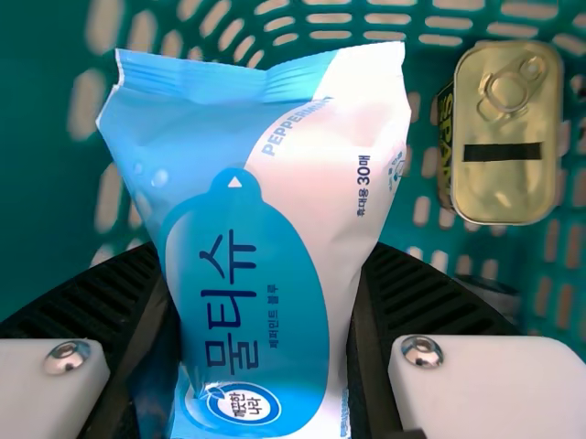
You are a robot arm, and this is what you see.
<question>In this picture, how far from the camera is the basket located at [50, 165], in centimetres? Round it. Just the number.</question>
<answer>11</answer>
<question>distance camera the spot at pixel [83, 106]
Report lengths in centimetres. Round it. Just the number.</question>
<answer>12</answer>
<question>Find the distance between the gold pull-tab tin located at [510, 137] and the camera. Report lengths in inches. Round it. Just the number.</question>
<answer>8</answer>
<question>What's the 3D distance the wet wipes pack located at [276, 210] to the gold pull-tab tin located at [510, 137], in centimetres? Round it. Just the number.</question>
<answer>18</answer>
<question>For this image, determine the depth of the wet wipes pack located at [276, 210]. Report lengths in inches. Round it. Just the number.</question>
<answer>3</answer>
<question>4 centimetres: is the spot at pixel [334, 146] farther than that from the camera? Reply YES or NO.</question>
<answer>YES</answer>
